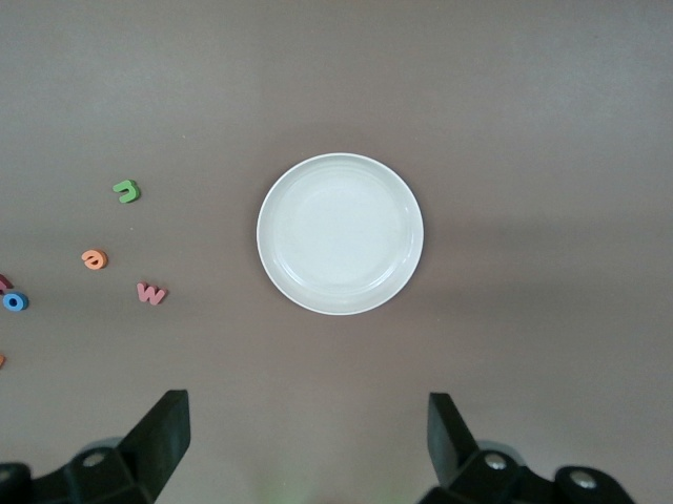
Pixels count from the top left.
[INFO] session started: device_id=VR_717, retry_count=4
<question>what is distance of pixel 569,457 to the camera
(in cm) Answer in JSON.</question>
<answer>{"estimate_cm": 59.6}</answer>
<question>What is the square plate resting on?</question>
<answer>The plate is round, not square, and it rests on a plain grey-brown surface.</answer>
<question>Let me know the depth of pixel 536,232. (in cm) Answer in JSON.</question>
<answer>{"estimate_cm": 50.7}</answer>
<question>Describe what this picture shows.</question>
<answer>A white plate sits on a plain grey-brown surface with several small colourful letters to its left and two black gripper fingers at the bottom edge.</answer>
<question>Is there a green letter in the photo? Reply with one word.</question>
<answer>Yes</answer>
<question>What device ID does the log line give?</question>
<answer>The device ID is VR_717.</answer>
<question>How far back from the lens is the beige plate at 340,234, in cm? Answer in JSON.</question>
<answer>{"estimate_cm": 50.4}</answer>
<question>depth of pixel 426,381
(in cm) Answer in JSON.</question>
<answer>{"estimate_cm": 56.4}</answer>
